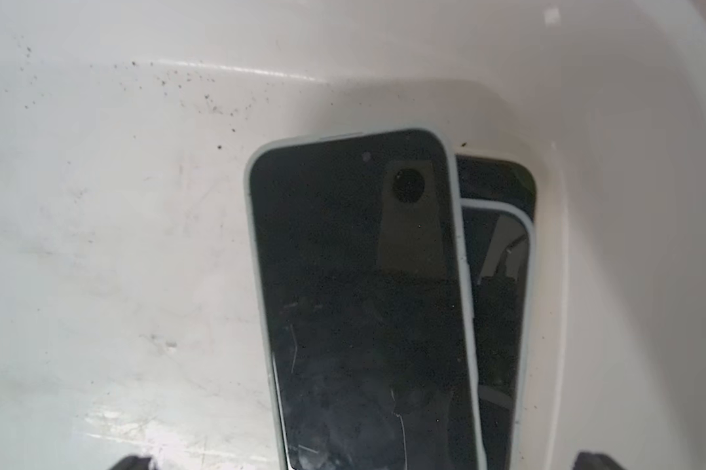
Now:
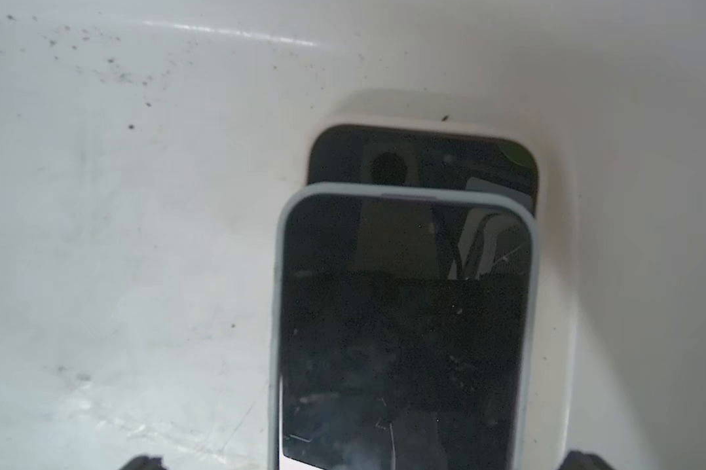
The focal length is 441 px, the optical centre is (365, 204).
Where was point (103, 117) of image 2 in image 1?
[198, 139]
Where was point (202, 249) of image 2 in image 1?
hidden
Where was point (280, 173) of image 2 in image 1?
hidden
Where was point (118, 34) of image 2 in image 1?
[214, 77]
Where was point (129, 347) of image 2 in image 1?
[208, 321]
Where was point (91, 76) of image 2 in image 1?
[191, 108]
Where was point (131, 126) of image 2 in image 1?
[220, 146]
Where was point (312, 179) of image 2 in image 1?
moved
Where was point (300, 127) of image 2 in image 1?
hidden
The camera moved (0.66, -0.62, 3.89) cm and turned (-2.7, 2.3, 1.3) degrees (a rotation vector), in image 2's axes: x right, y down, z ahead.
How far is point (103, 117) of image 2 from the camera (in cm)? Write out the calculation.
Same point in image 1: (198, 139)
Lens distortion: small
With the camera's turn undone = (198, 139) rotated by (2.7, -2.3, -1.3) degrees = (174, 120)
Disparity in x = 174 − 103 = 71 px
Pixels from centre = 174 − 365 = -191 px
Depth = (focal length × move right − pixels from centre × move ahead) ÷ disparity = (441 × 0.66 − (-191) × 3.89) ÷ 71 = (291.06 − (-742.99)) ÷ 71 = 1034.05 ÷ 71 = 14.6 cm
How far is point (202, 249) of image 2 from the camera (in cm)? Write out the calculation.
Same point in image 1: hidden, so can't triangulate
Depth by eye ≈ 14.7 cm
